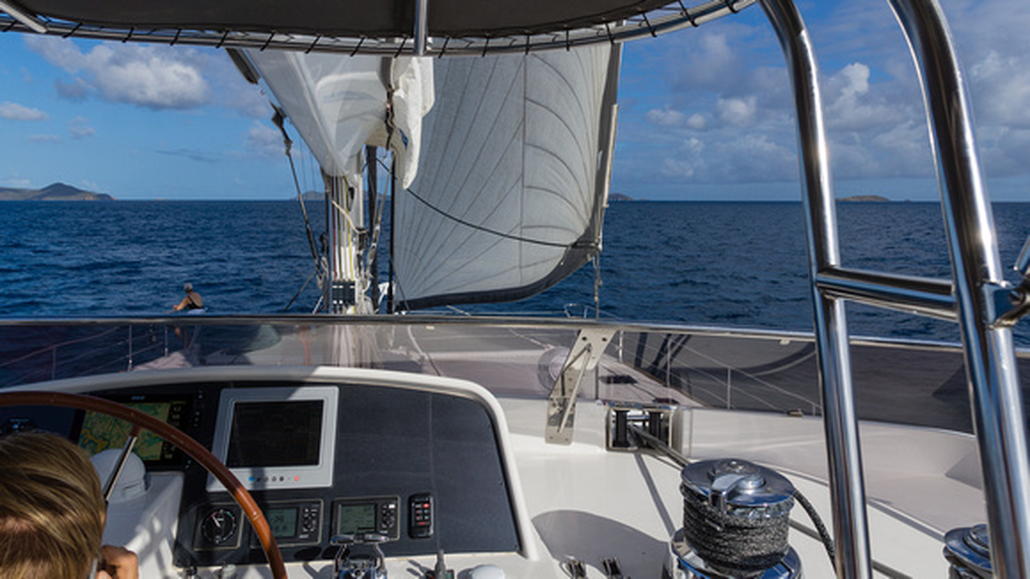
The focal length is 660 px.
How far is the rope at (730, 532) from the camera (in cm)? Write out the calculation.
Opposite edges: (683, 533), (788, 533)
True span ≈ 18.3 cm
Apparent span = 788 − 683 = 105 px
Distance = focal length × true span ÷ apparent span = 660 × 18.3 ÷ 105 = 115.0 cm
